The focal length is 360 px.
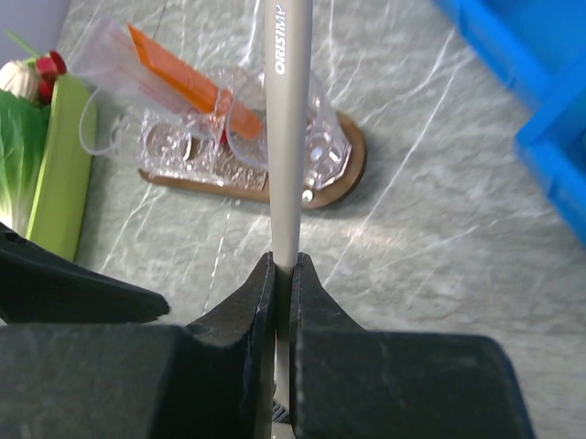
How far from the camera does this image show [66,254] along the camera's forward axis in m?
0.50

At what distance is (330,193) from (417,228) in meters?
0.08

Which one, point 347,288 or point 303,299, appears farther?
point 347,288

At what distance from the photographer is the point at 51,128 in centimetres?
46.9

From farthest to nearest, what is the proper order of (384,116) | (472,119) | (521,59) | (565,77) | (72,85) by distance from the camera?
(72,85), (384,116), (472,119), (521,59), (565,77)

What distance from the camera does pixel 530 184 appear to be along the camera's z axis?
0.29 meters

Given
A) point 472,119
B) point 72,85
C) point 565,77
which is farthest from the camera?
point 72,85

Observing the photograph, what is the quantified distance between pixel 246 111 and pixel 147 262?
257 mm

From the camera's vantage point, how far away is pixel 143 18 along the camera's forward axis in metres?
0.57

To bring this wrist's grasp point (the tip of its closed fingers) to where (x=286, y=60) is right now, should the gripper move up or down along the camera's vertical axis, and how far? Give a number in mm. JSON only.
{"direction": "up", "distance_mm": 57}

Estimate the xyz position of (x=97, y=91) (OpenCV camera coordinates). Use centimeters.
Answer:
(-32.3, -20.3, 57.1)

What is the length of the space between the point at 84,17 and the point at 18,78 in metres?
0.22

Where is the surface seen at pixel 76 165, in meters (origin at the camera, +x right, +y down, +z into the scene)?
(-0.319, -0.075, 0.510)

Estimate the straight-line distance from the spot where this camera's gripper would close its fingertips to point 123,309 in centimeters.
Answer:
9.8

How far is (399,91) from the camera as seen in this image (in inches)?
13.92

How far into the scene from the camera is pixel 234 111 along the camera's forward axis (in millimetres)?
291

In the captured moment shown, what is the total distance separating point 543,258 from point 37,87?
66.8cm

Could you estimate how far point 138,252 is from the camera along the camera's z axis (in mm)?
463

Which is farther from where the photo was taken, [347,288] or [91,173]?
[91,173]

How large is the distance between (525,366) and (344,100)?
0.940 ft

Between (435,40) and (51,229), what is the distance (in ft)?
1.67

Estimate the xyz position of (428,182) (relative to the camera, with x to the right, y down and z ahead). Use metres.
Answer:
(0.116, -0.032, 0.322)

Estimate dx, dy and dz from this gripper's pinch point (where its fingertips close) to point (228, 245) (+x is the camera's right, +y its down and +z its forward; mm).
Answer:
(-74, 13, 255)

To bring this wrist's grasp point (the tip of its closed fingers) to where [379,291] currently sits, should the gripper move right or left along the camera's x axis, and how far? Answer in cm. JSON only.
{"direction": "right", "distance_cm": 7.6}

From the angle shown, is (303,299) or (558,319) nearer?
(303,299)

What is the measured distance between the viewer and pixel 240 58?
45.8cm

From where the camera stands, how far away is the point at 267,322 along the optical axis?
0.08 m
